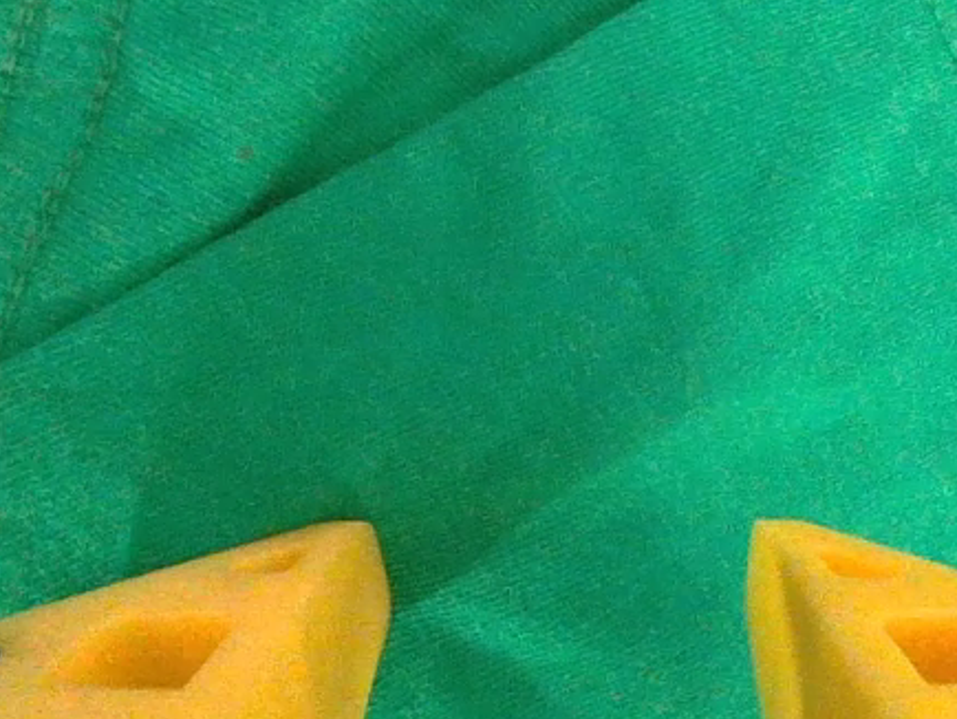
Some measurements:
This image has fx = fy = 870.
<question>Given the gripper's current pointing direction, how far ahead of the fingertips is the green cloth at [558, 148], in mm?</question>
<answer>26 mm in the pointing direction.</answer>
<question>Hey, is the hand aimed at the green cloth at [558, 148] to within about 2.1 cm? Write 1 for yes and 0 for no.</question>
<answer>0</answer>
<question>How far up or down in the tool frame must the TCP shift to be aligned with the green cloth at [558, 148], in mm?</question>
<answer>Go 39 mm up.</answer>
